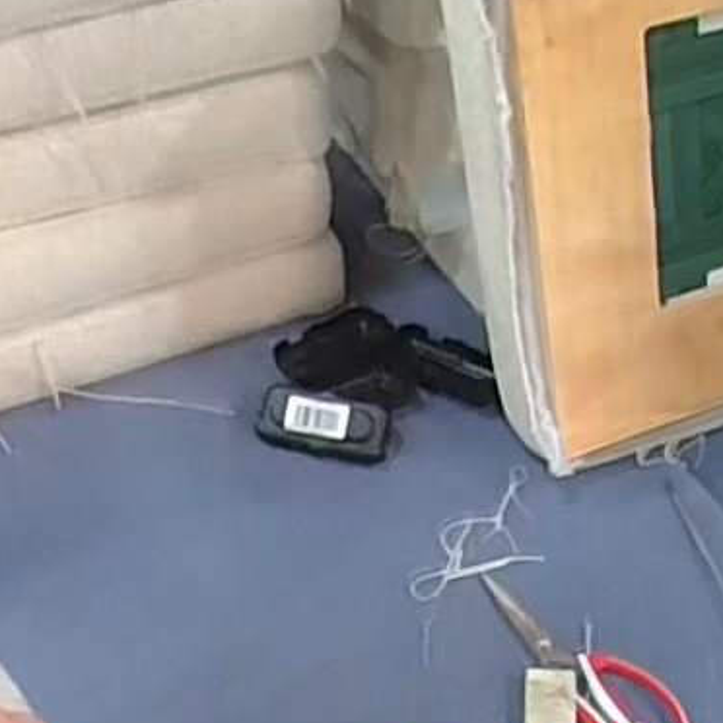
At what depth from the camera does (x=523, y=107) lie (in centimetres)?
78.0

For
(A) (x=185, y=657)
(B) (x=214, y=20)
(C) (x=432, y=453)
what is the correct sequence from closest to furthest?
(A) (x=185, y=657)
(B) (x=214, y=20)
(C) (x=432, y=453)

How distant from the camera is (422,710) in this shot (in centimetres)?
73.5

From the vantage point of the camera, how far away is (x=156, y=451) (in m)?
0.906

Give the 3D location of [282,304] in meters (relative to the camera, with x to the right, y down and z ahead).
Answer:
(-0.071, -0.049, 1.015)

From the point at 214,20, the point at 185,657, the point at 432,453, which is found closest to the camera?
the point at 185,657

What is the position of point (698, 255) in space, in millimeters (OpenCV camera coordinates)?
(276, -85, 909)

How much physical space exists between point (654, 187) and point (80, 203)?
1.445ft

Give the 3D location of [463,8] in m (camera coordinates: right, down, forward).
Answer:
(0.069, -0.232, 0.771)

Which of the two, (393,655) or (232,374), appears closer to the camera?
(393,655)

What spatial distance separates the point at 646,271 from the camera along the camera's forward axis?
853 mm

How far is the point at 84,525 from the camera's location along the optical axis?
0.845m

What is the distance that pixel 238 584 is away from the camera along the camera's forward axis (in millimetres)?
798

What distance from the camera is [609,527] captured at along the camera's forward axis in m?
0.877

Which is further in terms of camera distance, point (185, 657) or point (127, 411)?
point (127, 411)

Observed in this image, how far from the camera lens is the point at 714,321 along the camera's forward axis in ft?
2.974

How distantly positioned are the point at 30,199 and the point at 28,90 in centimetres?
9.0

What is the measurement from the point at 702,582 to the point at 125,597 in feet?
1.461

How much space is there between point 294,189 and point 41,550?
36.5cm

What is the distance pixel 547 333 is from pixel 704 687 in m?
0.288

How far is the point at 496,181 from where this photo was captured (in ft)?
2.618

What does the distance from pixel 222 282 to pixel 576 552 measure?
38.1 cm

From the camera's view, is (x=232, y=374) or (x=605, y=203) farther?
(x=232, y=374)
